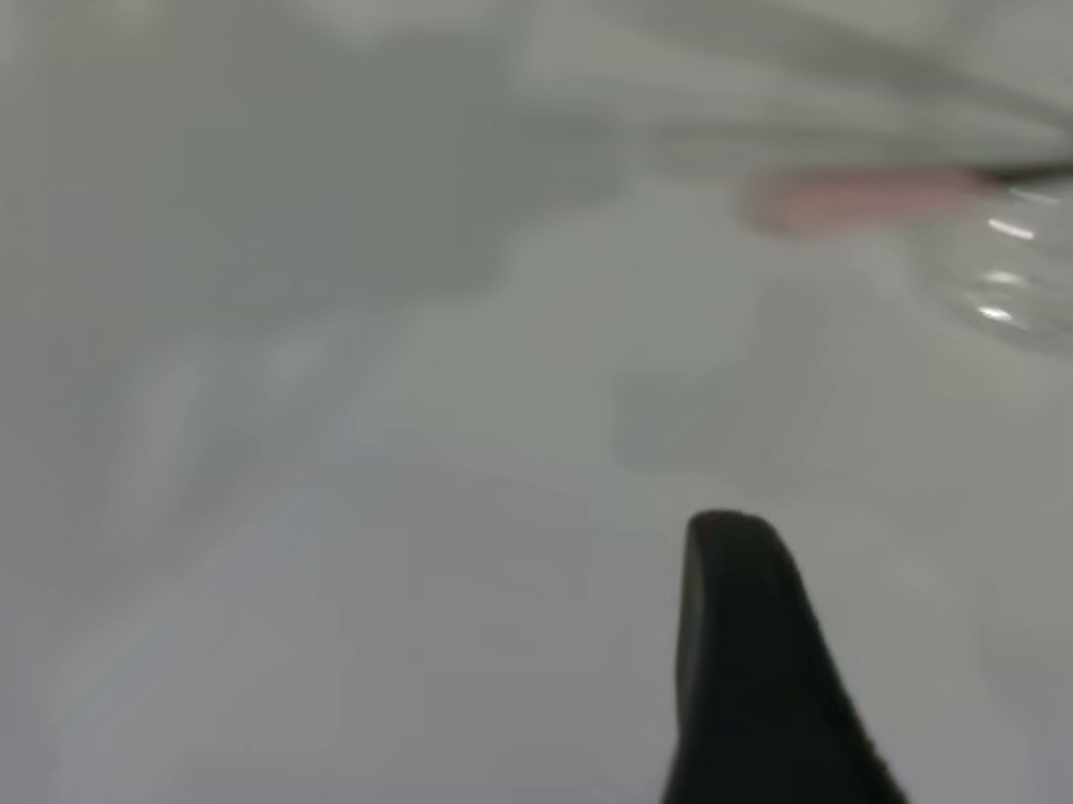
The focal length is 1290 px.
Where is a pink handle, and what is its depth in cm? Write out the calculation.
Pixel: (808, 204)
Edges: (748, 209), (992, 190)
Span in the image = √((992 - 748)² + (209 - 190)²) = 245 px
Real span ≈ 6.2 cm
Depth = focal length × real span / span in the image = 1290 × 6.2 / 245 = 32.6 cm
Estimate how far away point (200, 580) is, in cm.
30.4
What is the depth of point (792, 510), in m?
0.333
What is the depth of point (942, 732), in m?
0.361
